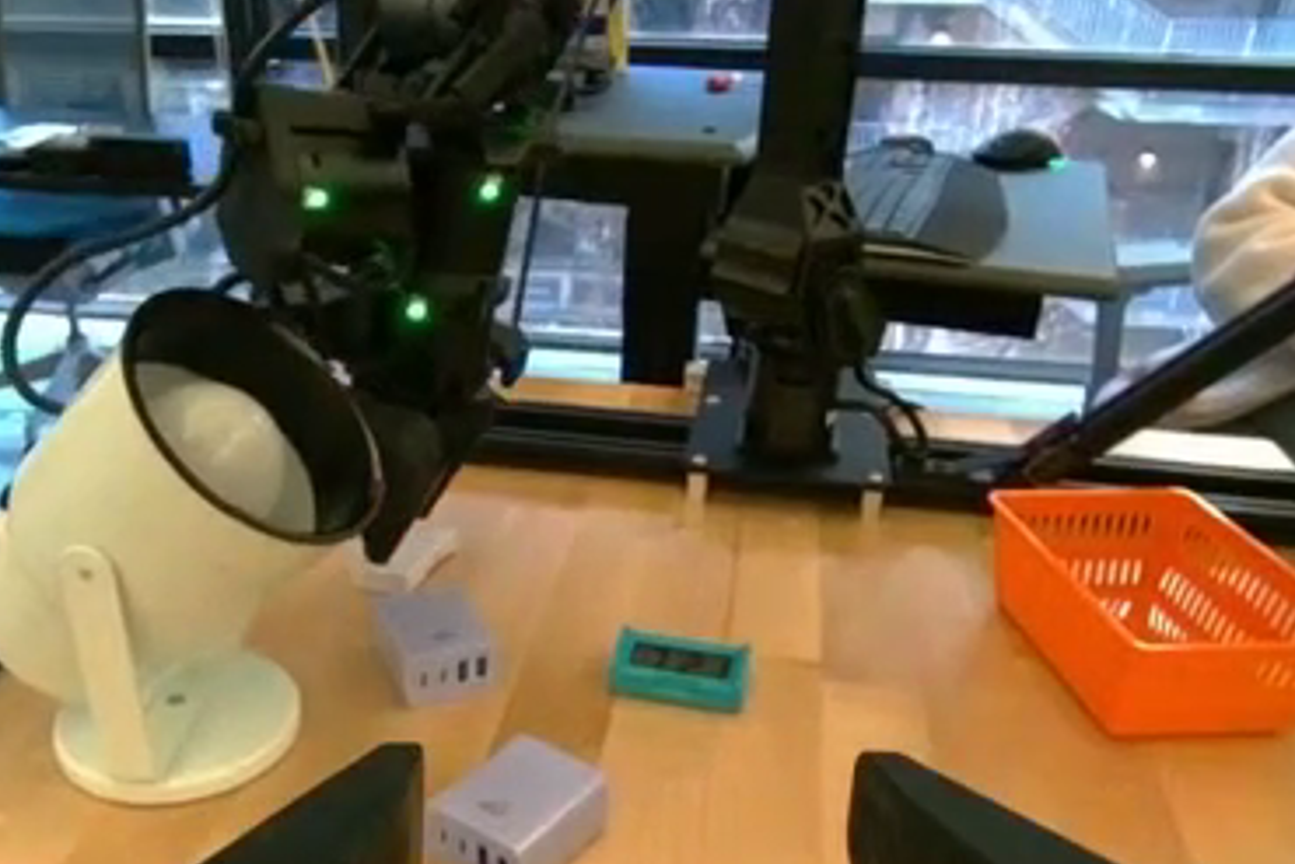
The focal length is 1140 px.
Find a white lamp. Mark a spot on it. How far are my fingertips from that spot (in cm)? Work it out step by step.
Where the fingertips would meet: pixel (633, 797), depth ~ 11.0 cm
White lamp: pixel (194, 484), depth ~ 37.3 cm
Forward = object depth - fingertip depth = 37.3 - 11.0 = 26.3 cm
Right of the fingertips ~ -12.0 cm
Down from the fingertips ~ -5.7 cm
Distance = sqrt(forward**2 + right**2 + down**2) = sqrt(26.3**2 + (-12.0)**2 + (-5.7)**2) = 29.5 cm
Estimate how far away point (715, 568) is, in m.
0.634
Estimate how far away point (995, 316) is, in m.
0.968
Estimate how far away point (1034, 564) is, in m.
0.553
